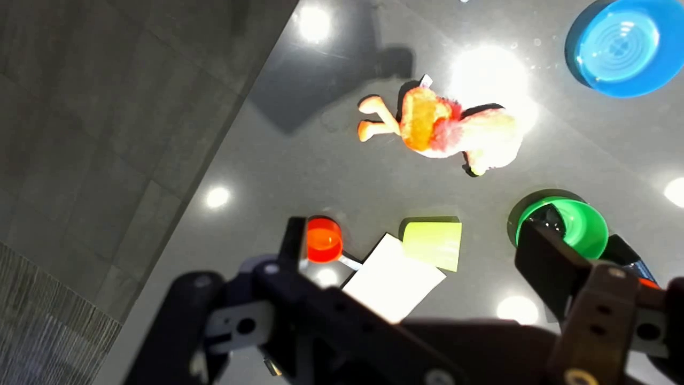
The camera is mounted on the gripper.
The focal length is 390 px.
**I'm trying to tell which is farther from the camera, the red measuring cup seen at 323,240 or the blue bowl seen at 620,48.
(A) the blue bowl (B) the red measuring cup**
(B)

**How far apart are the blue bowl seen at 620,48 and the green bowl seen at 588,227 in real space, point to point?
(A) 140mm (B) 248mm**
(B)

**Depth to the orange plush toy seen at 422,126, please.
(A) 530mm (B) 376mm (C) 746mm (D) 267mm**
(A)

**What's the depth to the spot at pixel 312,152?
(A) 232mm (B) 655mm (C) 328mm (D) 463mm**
(B)

